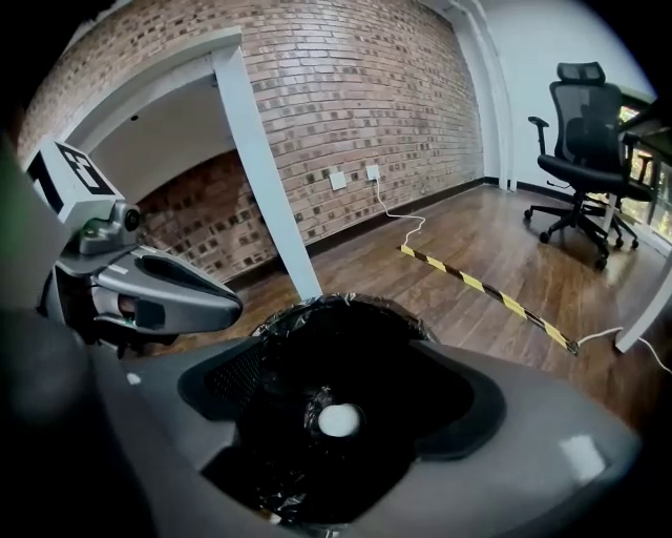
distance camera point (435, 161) Around 105.3 centimetres.
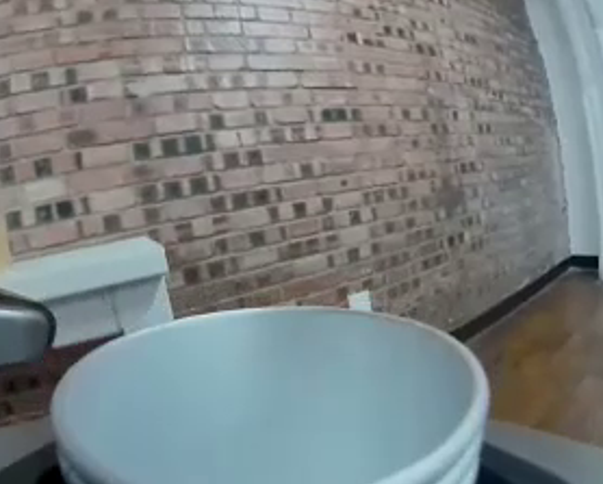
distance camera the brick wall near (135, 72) Around 75.9 centimetres.
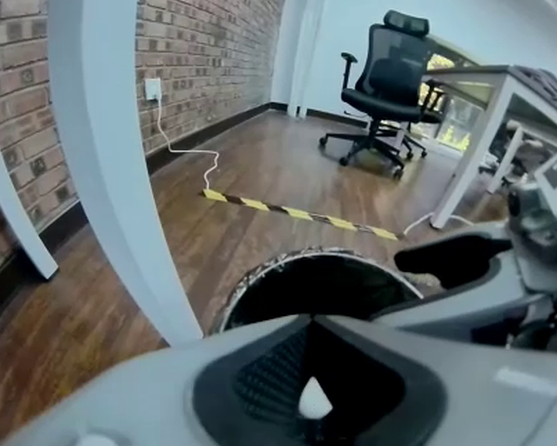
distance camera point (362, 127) Around 223.8 centimetres.
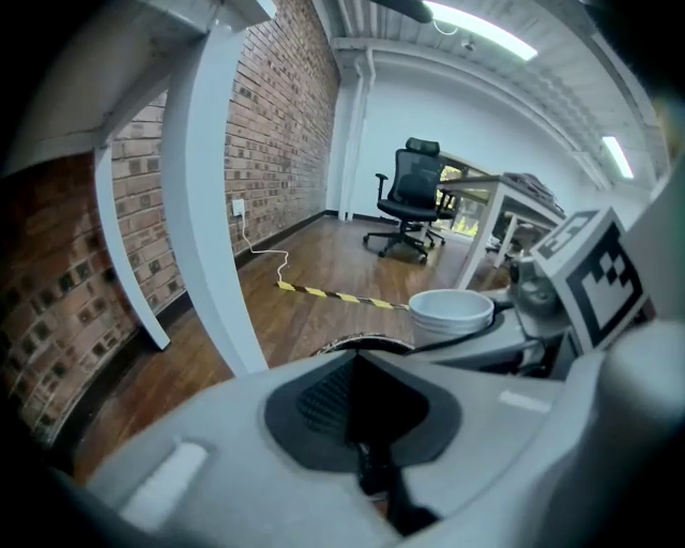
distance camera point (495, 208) Around 59.4 centimetres.
